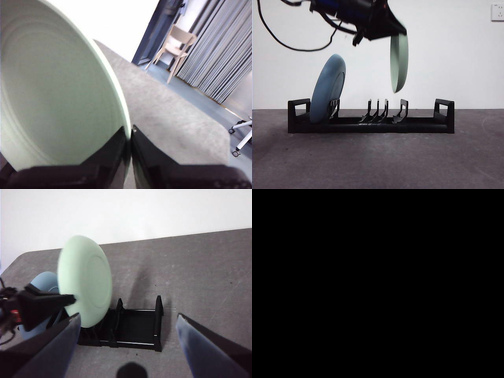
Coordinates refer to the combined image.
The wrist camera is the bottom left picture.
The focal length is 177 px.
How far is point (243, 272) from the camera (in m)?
0.556
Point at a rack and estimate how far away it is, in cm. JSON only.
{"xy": [138, 330], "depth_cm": 49.4}
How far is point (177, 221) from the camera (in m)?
0.741
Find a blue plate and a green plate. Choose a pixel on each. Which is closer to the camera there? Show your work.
Blue plate: at (43, 282), depth ≈ 45.6 cm
Green plate: at (84, 281), depth ≈ 35.4 cm
Depths: 35.4 < 45.6
Closer to the camera: green plate
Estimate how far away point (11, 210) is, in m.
0.839
